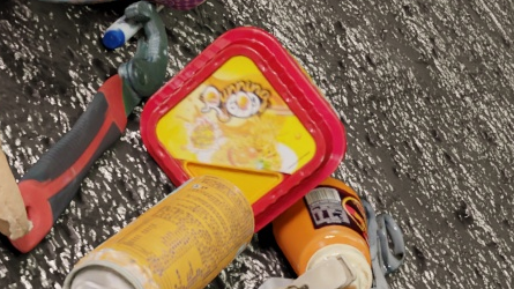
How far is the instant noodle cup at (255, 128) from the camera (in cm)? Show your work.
Opposite edges: (189, 63), (301, 198)
True span: about 12.2 cm
Apparent span = sqrt((301 - 189)^2 + (198 - 63)^2) = 175 px
Focal length: about 1060 px
Distance from the camera = focal length * true span / apparent span = 1060 * 12.2 / 175 = 73.9 cm
